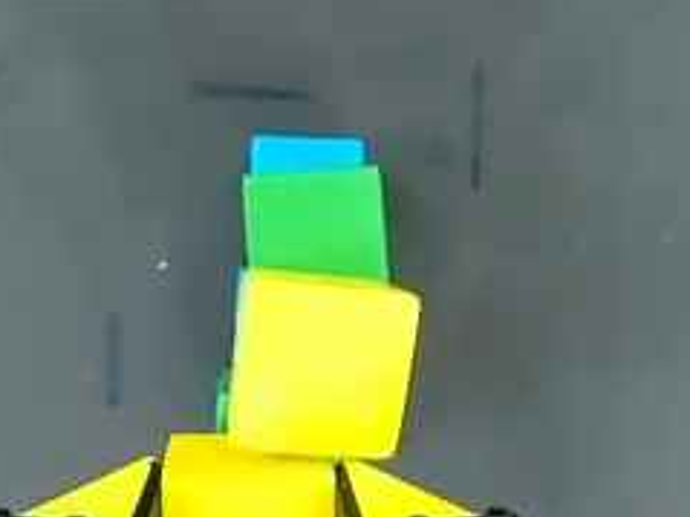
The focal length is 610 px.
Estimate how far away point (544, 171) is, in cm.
19.4
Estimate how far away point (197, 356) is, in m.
0.19
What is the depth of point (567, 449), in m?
0.20
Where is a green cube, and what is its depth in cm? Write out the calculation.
Pixel: (319, 223)
Opposite edges: (248, 232), (386, 224)
Span in the image = sqrt((386 - 248)**2 + (232 - 224)**2) = 138 px
True span ~ 3.0 cm
Depth = focal length * true span / span in the image = 610 * 3.0 / 138 = 13.3 cm
